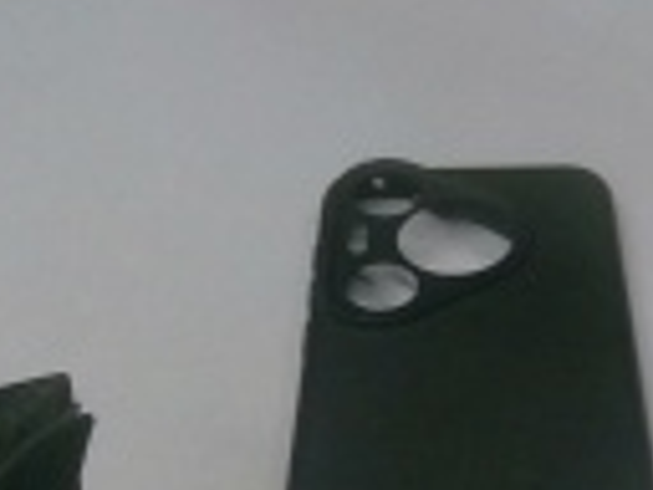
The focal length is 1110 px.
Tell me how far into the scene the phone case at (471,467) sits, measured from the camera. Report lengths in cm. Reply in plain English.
The phone case at (471,467) appears at a camera distance of 22.6 cm.
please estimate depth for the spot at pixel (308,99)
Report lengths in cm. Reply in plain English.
The distance between the lens and the spot at pixel (308,99) is 35.4 cm.
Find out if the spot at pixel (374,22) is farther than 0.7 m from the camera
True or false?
false
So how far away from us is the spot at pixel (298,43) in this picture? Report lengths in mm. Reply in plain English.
The estimated depth of the spot at pixel (298,43) from the camera is 381 mm.
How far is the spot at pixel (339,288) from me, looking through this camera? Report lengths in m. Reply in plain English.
The depth of the spot at pixel (339,288) is 0.271 m.
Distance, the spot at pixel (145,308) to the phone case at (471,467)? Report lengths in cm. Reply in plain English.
The straight-line distance between the spot at pixel (145,308) and the phone case at (471,467) is 10.3 cm.
